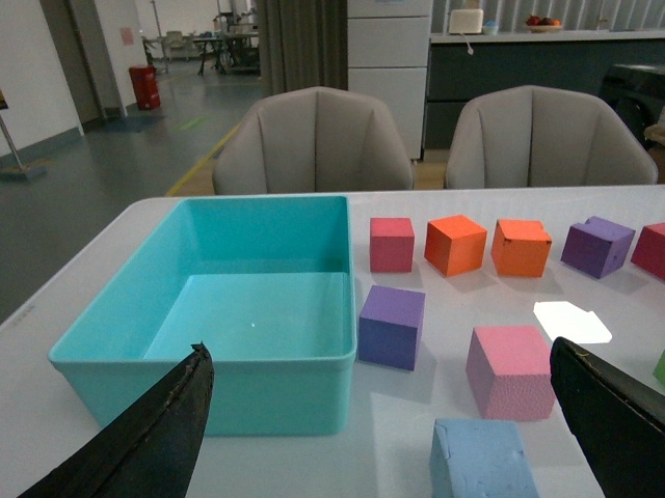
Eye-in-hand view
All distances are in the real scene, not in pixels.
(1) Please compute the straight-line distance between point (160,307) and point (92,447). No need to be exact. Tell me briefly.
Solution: Best guess: 466 millimetres.
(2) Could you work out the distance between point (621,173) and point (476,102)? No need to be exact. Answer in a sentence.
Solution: It's about 377 millimetres.
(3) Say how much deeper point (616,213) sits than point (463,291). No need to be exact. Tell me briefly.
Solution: About 210 millimetres.
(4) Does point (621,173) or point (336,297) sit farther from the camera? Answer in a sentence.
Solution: Point (621,173) lies farther out.
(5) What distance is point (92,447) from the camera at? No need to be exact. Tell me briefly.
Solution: Close to 68 millimetres.
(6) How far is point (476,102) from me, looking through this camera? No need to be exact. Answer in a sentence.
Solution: The depth is 1024 millimetres.
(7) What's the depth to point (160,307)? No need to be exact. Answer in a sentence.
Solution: The camera is 501 millimetres from point (160,307).
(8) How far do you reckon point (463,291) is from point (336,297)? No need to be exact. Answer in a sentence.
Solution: My estimate is 171 millimetres.
